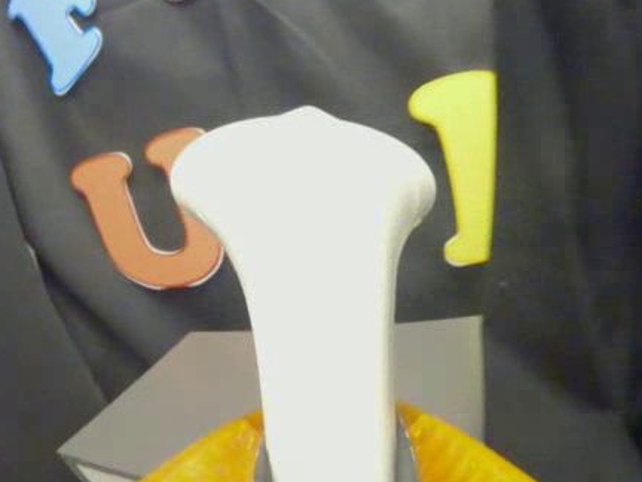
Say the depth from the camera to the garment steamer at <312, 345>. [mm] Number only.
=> 120
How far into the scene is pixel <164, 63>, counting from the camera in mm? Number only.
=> 626
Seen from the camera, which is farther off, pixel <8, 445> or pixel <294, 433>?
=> pixel <8, 445>
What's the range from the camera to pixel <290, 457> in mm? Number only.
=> 109
